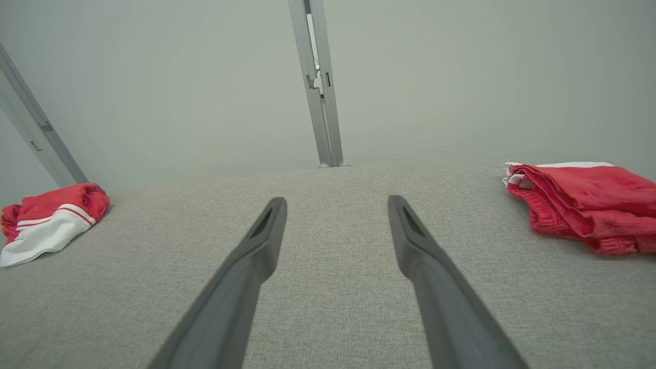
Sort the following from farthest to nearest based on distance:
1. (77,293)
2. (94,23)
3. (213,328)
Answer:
1. (94,23)
2. (77,293)
3. (213,328)

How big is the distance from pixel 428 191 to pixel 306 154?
496 millimetres

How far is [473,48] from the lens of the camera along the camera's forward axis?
1.929 feet

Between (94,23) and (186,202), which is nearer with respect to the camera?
(186,202)

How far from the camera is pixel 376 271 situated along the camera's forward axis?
0.816ft

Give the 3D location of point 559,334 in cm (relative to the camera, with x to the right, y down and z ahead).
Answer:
(17.2, 11.2, 17.8)

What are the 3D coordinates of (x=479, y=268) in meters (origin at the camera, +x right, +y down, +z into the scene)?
(0.143, 0.080, 0.236)

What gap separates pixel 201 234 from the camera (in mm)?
341

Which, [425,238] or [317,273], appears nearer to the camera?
[425,238]

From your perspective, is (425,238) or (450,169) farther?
(450,169)

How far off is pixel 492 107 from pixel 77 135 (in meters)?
1.370

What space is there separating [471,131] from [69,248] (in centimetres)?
88.6

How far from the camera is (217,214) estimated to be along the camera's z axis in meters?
0.377

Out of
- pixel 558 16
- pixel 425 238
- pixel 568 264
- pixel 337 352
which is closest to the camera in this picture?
pixel 425 238

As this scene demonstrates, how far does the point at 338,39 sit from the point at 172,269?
60.4cm

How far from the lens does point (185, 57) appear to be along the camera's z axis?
0.695 metres

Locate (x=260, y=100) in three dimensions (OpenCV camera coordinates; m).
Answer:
(-0.197, -0.242, 0.729)

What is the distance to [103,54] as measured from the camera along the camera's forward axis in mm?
721

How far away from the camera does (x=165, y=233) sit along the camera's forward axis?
356 mm

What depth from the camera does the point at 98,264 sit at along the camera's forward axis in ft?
1.064

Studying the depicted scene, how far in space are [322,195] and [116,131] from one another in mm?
892

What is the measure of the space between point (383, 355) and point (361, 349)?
1.7 cm

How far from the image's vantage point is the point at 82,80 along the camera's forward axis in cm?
77.3
